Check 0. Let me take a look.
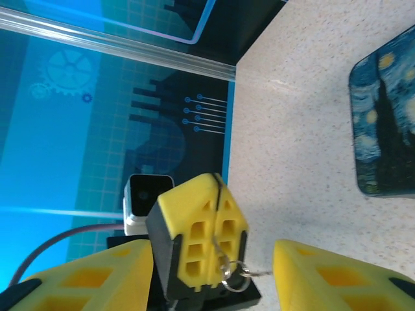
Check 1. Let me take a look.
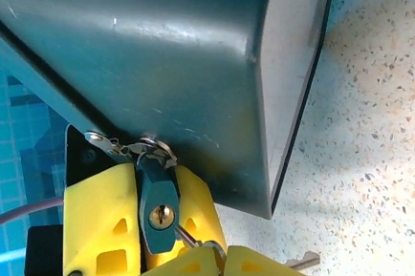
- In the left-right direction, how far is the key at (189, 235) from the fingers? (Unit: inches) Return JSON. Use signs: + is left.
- {"left_in": 0.4}
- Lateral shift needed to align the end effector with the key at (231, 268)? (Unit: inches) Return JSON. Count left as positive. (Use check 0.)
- {"left_in": -0.5}
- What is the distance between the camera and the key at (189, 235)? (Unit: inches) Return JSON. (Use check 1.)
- {"value_in": 5.1}
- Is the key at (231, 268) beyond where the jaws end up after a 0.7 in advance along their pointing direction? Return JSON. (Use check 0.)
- {"value": true}
